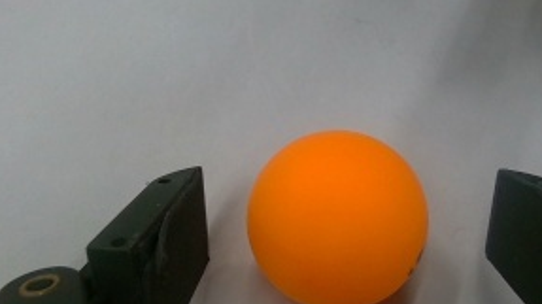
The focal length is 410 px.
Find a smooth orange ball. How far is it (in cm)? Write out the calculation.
Location: (337, 206)
Edge pixels: (248, 220), (427, 220)
Size in pixels = 427 - 248 = 179 px
Actual size ≈ 3.7 cm
Distance from the camera = focal length * actual size / size in pixels = 410 * 3.7 / 179 = 8.5 cm
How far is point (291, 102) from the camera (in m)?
0.136
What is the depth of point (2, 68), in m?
0.133
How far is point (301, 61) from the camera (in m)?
0.147
